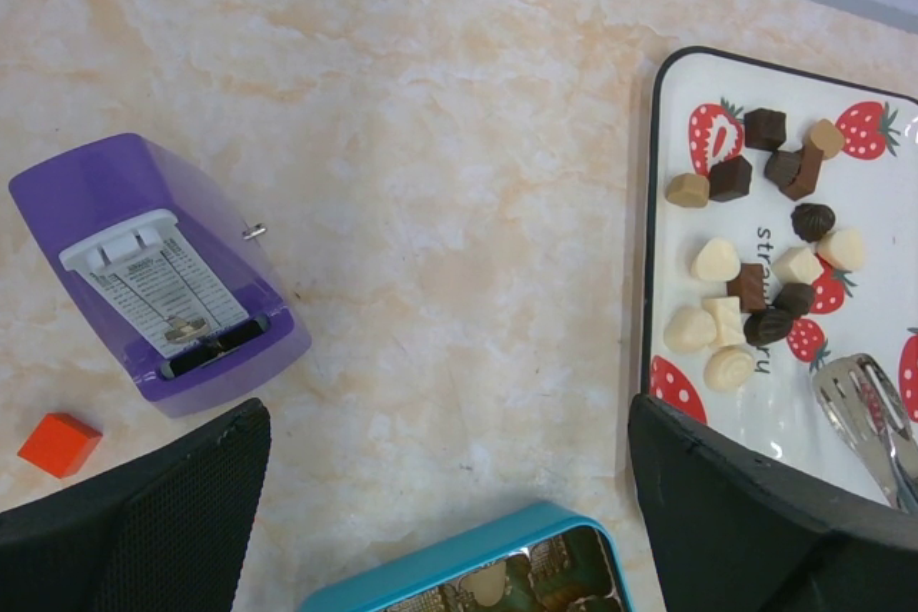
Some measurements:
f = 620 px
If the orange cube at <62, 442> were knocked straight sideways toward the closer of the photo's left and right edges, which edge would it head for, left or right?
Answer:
left
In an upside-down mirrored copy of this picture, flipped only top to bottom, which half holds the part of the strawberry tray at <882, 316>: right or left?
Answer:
right
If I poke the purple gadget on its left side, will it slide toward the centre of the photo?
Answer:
yes
